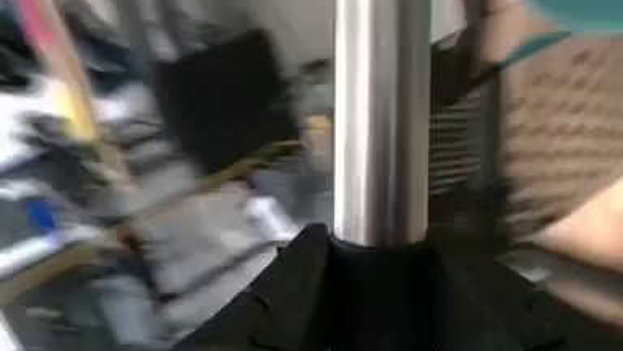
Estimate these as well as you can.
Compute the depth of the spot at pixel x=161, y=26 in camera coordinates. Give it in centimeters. Roughly 274.1 centimeters from the viewpoint.
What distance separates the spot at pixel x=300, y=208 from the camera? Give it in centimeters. 277.5 centimeters.
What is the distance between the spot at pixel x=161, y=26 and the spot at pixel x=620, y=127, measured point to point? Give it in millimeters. The distance is about 2734 millimeters.
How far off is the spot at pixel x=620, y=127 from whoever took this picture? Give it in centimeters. About 29.2 centimeters.
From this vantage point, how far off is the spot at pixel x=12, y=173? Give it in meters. Somewhere near 2.779 meters.
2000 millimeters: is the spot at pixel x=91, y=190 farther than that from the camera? Yes.
